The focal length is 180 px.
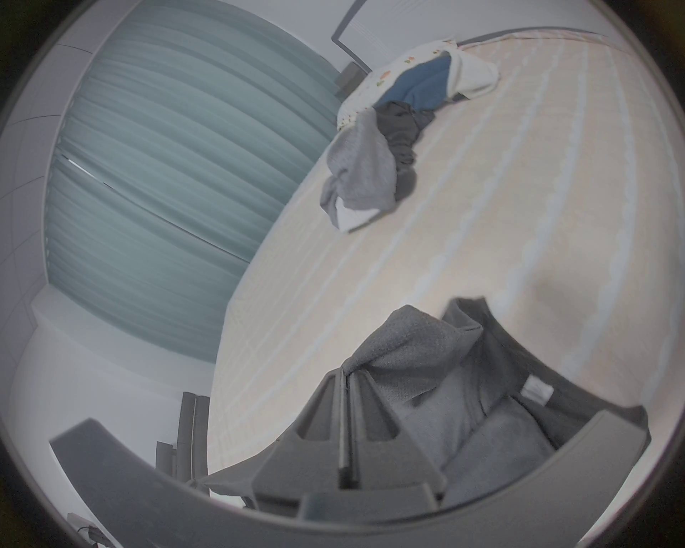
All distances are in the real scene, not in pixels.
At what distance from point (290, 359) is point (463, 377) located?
29.3cm

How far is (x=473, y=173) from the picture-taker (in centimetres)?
18.9

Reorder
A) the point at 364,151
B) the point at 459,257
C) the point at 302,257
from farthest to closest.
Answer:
the point at 302,257 → the point at 364,151 → the point at 459,257

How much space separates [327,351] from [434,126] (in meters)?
0.46

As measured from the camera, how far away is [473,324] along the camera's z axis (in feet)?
0.41

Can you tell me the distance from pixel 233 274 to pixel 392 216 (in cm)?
167.5

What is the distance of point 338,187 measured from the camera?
28.6 centimetres

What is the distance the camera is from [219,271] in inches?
59.00

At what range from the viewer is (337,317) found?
277 mm

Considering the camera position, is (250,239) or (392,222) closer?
(392,222)

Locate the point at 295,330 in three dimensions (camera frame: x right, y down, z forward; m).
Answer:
(-0.093, 0.111, 0.352)

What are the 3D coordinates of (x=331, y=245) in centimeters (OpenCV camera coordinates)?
(-2.3, -6.1, 38.5)

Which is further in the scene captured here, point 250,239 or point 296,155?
point 250,239

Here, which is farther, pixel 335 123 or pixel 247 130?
pixel 335 123

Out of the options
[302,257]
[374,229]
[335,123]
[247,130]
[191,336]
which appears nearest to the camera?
[374,229]

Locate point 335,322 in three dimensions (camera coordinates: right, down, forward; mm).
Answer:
(-11, 73, 275)

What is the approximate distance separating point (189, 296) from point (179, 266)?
0.34 metres

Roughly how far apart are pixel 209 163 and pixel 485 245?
5.441 ft

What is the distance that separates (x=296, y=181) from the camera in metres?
1.35

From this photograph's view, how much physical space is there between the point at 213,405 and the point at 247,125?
1.76 metres

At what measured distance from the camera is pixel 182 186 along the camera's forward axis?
106.7 centimetres

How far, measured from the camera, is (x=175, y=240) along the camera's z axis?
123.8 cm

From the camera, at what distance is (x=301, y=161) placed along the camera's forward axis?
1.28 m
